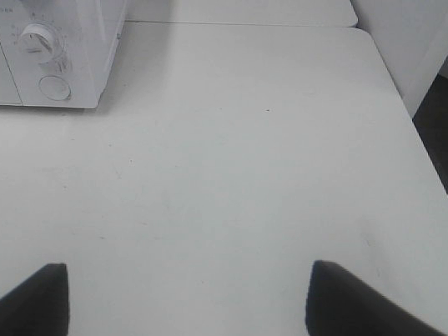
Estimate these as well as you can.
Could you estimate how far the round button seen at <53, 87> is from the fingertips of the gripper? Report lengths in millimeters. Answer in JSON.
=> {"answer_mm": 436}
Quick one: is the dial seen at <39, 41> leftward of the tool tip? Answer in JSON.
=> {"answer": true}
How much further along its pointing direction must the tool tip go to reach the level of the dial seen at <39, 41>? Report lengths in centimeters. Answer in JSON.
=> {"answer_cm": 36.0}
